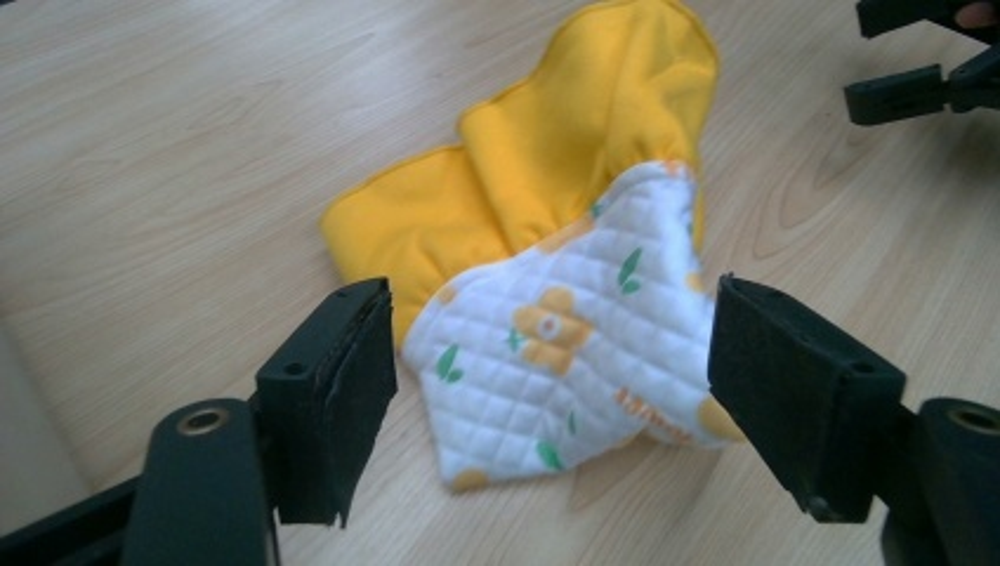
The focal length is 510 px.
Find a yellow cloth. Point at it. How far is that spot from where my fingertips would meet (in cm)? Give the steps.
Where the fingertips would meet: pixel (543, 317), depth ~ 11.4 cm
Yellow cloth: pixel (604, 112), depth ~ 18.1 cm
Ahead = object depth - fingertip depth = 18.1 - 11.4 = 6.7 cm
Right of the fingertips ~ 2.7 cm
Down from the fingertips ~ -6.8 cm
Total distance = sqrt(ahead**2 + right**2 + down**2) = sqrt(6.7**2 + 2.7**2 + (-6.8)**2) = 9.9 cm
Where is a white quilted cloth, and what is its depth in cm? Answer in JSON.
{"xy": [557, 343], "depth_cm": 18.0}
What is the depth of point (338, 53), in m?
0.33
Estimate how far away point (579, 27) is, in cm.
19.3
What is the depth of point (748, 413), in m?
0.09
